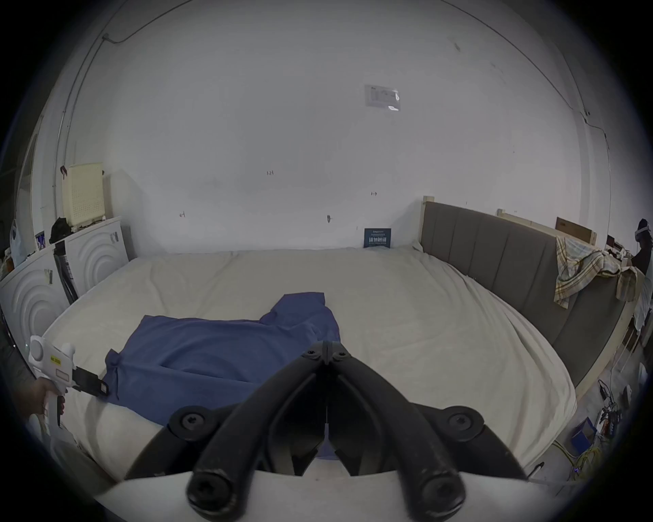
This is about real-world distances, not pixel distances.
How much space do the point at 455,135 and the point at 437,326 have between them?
1315 mm

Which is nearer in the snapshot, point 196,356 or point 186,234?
point 196,356

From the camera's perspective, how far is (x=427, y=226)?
1.016m

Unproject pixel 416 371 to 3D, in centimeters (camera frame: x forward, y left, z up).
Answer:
(34.3, -19.4, -23.8)

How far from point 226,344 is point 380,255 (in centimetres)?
83.3

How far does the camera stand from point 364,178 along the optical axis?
3.486 feet

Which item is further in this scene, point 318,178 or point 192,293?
point 318,178

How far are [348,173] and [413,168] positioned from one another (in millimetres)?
422

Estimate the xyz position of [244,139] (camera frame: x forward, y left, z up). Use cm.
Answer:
(92.3, 48.2, 71.8)

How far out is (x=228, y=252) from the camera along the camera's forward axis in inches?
41.99

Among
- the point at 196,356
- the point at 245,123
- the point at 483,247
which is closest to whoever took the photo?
the point at 196,356

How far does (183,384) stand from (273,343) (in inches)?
9.29

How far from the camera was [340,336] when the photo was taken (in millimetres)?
462

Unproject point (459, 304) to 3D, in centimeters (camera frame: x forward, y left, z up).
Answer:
(53.1, -44.0, -14.2)

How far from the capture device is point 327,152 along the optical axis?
39.17 inches

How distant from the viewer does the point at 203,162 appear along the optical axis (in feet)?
3.090

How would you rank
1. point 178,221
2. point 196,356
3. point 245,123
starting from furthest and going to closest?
1. point 178,221
2. point 245,123
3. point 196,356

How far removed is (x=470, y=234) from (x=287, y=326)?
77.7cm

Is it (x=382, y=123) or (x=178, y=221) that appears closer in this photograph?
(x=382, y=123)

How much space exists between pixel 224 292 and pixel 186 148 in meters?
1.023

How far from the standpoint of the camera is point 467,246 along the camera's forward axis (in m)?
0.682

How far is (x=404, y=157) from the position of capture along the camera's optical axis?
1022mm

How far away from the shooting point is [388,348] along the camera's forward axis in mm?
415
